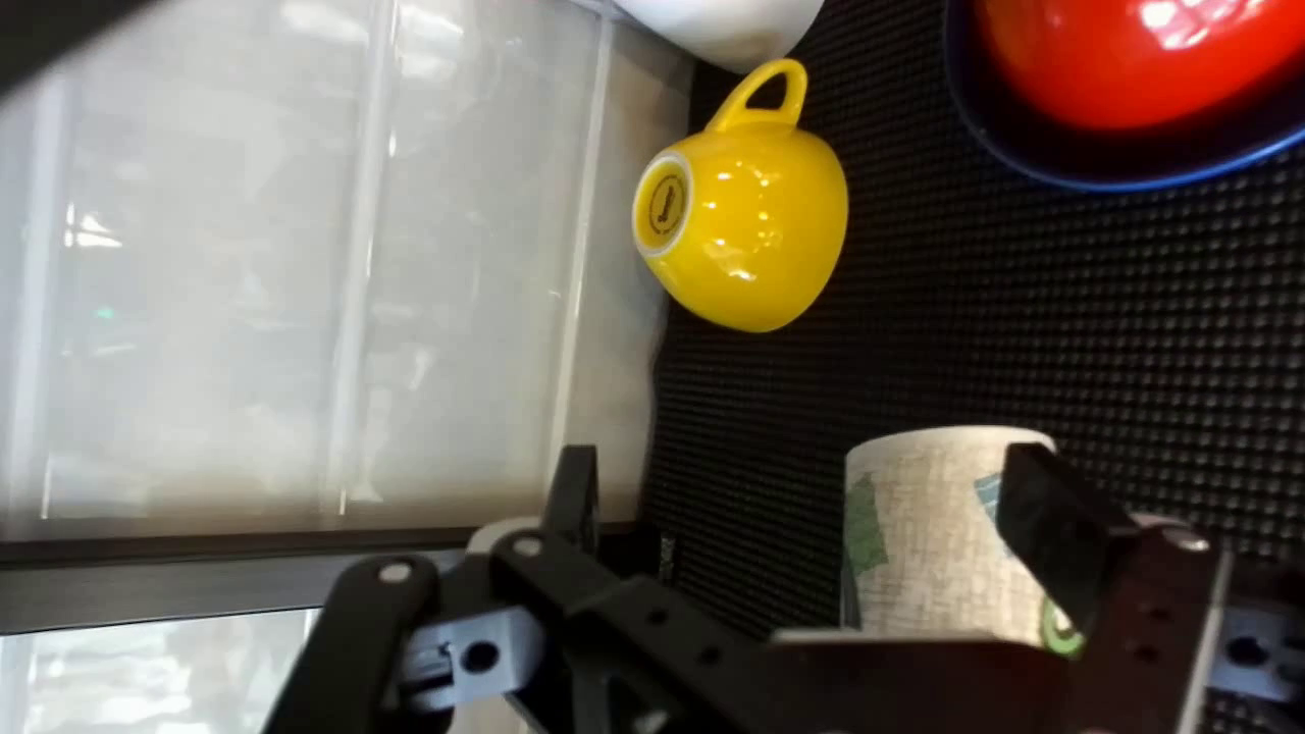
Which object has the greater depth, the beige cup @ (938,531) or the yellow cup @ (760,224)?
yellow cup

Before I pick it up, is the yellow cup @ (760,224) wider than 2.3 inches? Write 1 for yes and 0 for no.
1

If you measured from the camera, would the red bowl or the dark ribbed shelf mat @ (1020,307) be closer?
red bowl

